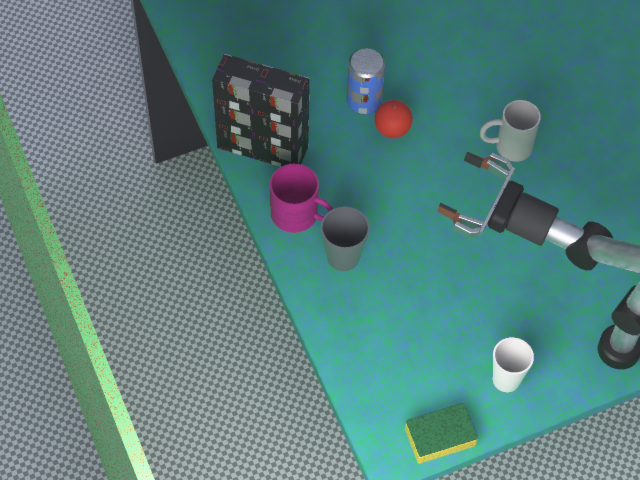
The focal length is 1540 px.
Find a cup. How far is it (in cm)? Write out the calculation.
Position in the image: (344, 237)
Edges: (345, 207), (345, 270)
Size in pixels = 270 - 207 = 63 px
True size ≈ 11.2 cm
Depth = focal length · true size / size in pixels = 1540 · 11.2 / 63 = 273.8 cm
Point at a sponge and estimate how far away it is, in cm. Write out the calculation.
Position in the image: (441, 433)
Edges: (410, 442), (471, 423)
Size in pixels = √((471 - 410)² + (442 - 423)²) = 64 px
True size ≈ 10.6 cm
Depth = focal length · true size / size in pixels = 1540 · 10.6 / 64 = 255.1 cm
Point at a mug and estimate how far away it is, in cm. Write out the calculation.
Position in the image: (295, 198)
Edges: (279, 168), (308, 227)
Size in pixels = √((308 - 279)² + (227 - 168)²) = 66 px
True size ≈ 11.7 cm
Depth = focal length · true size / size in pixels = 1540 · 11.7 / 66 = 273.0 cm
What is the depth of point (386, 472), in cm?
250.7
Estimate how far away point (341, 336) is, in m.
2.628
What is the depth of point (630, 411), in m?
3.262
